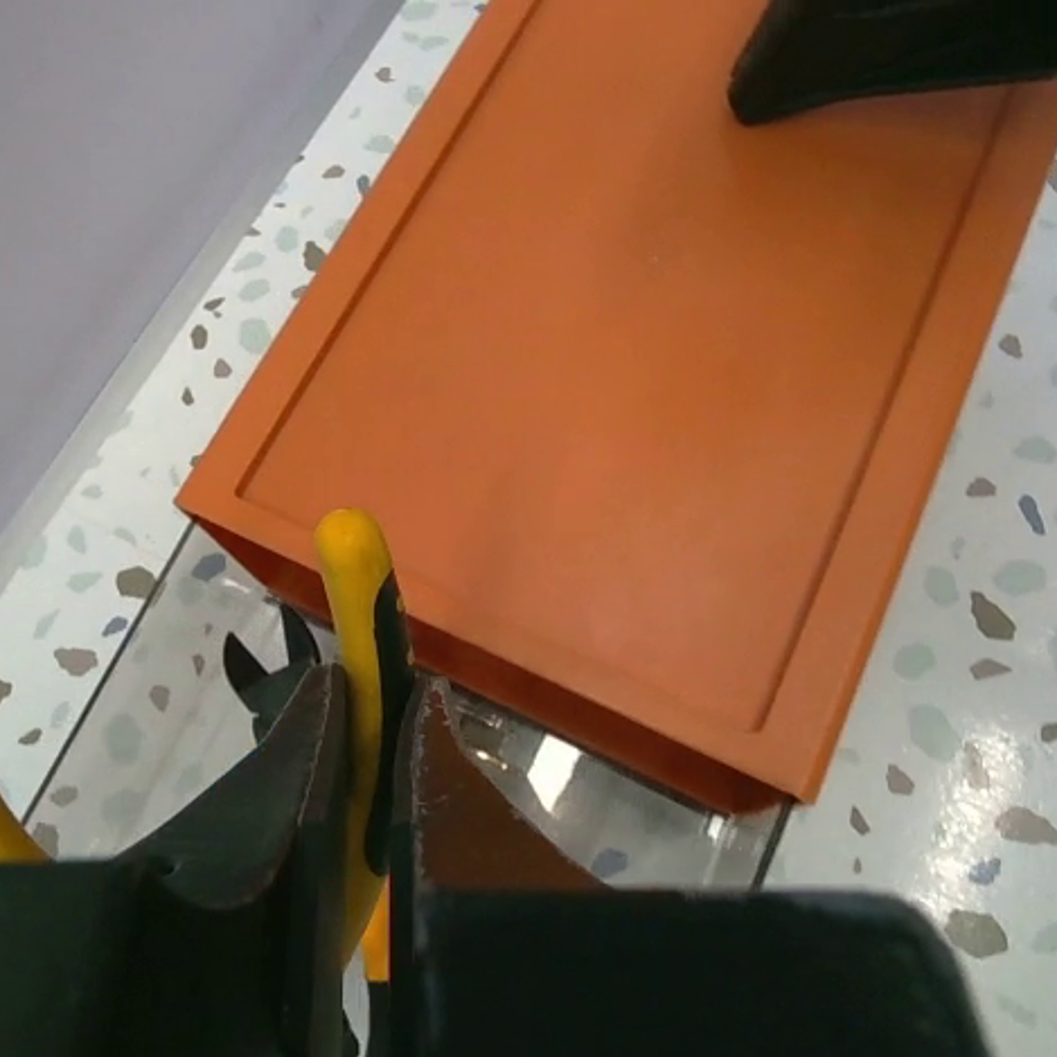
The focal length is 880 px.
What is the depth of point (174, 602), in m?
0.374
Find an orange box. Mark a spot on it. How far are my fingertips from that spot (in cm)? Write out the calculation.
Where the fingertips would meet: pixel (380, 693), depth ~ 14.8 cm
Orange box: pixel (632, 350), depth ~ 22.0 cm
Forward = object depth - fingertip depth = 22.0 - 14.8 = 7.2 cm
Right of the fingertips ~ 5.9 cm
Down from the fingertips ~ -7.4 cm
Distance = sqrt(forward**2 + right**2 + down**2) = sqrt(7.2**2 + 5.9**2 + (-7.4)**2) = 11.9 cm
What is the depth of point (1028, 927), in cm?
28.8
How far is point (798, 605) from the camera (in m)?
0.192
